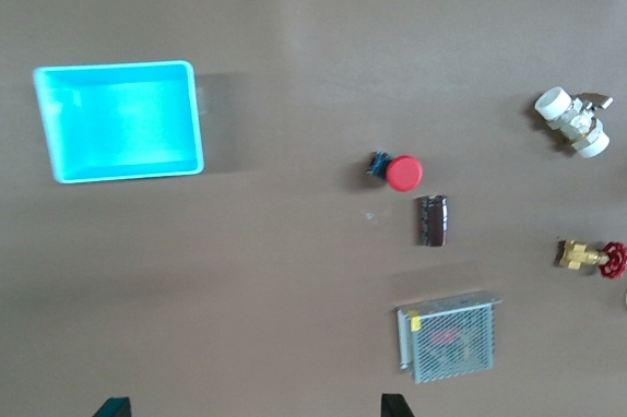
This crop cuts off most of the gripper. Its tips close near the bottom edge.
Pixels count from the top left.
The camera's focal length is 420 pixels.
how much do we translate the arm in the plane perpendicular to the gripper's axis to target the cyan box at [120, 122]
Measure in m. No need to be exact. Number only. Count left and down as positive.
Answer:
[0.17, -0.17]
